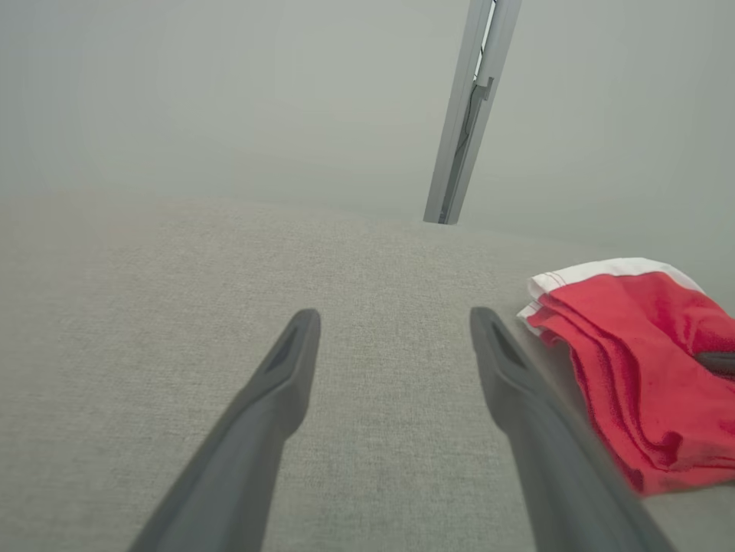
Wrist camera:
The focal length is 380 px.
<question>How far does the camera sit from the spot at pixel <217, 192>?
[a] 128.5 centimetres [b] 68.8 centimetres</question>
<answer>[b]</answer>
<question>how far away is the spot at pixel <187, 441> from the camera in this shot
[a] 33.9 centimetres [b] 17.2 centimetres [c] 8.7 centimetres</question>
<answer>[b]</answer>
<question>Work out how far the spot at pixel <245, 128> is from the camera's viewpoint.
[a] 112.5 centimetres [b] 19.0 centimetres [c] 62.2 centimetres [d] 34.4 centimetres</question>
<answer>[c]</answer>
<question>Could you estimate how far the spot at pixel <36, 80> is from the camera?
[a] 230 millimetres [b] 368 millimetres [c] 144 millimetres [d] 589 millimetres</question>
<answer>[d]</answer>
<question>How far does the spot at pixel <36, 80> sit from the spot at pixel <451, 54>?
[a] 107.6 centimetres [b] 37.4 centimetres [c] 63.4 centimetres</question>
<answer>[c]</answer>
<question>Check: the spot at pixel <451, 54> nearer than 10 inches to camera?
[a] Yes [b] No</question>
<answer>[b]</answer>
